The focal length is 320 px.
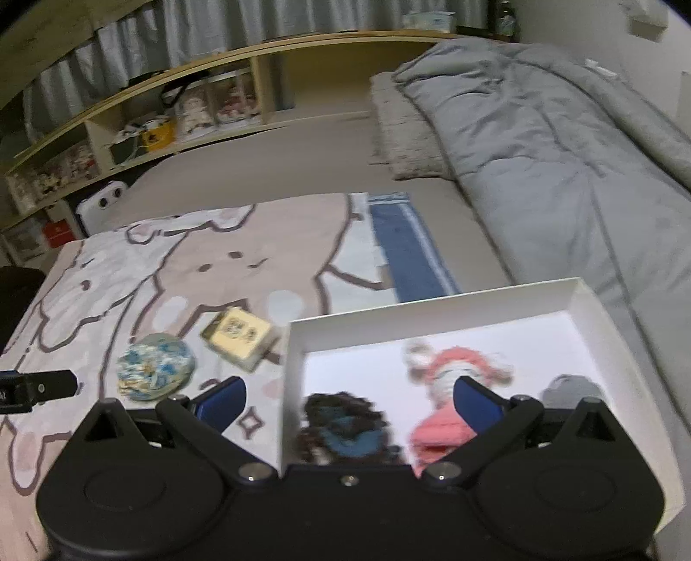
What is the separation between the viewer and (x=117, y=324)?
0.37 meters

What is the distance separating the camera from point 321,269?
421 millimetres

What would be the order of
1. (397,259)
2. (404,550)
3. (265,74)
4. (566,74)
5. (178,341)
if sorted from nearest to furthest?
(404,550)
(178,341)
(397,259)
(566,74)
(265,74)

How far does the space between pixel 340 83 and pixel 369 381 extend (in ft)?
3.81

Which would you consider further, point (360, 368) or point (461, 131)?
point (461, 131)

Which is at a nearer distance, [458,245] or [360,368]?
[360,368]

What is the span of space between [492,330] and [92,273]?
0.66 m

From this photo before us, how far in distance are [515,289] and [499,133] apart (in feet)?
1.14

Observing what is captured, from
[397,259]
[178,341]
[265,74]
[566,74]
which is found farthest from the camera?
[265,74]

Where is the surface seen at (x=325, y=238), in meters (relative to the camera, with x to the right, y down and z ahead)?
(-0.042, -0.088, 0.461)

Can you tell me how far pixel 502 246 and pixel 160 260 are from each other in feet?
1.76

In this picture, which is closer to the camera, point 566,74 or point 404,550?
point 404,550

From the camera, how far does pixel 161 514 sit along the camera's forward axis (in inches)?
1.48

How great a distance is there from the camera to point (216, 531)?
1.50 inches

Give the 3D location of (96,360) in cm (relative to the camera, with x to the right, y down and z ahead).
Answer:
(-34.9, 8.3, 32.6)

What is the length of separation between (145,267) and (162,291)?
3.83 inches

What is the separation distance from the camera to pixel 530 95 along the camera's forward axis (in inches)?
19.20

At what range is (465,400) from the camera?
0.370 ft

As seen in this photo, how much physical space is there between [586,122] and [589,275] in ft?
1.16

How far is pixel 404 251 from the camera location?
43.3cm

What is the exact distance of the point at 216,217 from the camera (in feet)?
1.76

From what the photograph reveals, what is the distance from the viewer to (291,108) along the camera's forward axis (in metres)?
1.07

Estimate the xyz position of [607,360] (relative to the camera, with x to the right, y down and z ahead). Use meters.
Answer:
(0.254, 0.061, 0.245)
